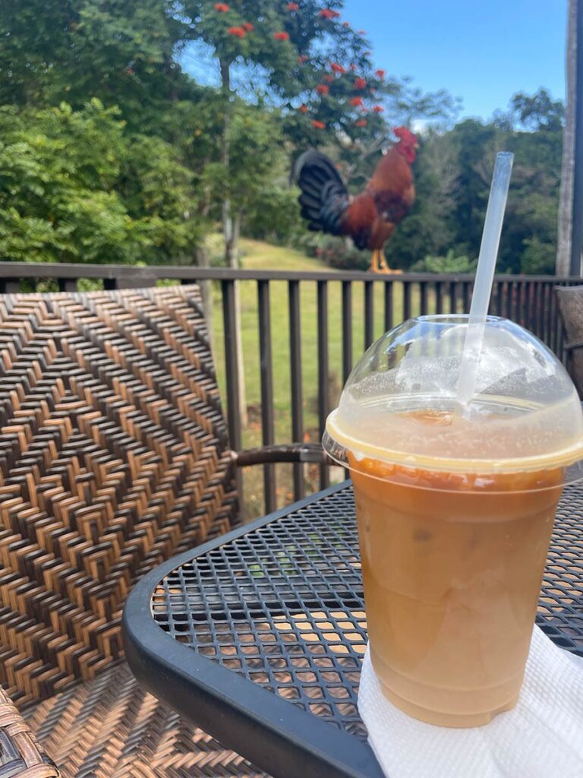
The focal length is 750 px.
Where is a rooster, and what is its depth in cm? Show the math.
Location: (363, 206)
Edges: (301, 209), (414, 186)
Size in the image = √((414 - 301)² + (209 - 186)²) = 115 px
Physical size ≈ 38.0 cm
Distance = focal length × physical size / size in the image = 750 × 38.0 / 115 = 247.8 cm
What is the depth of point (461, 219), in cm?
340.4
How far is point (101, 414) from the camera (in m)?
0.90
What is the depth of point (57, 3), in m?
1.85
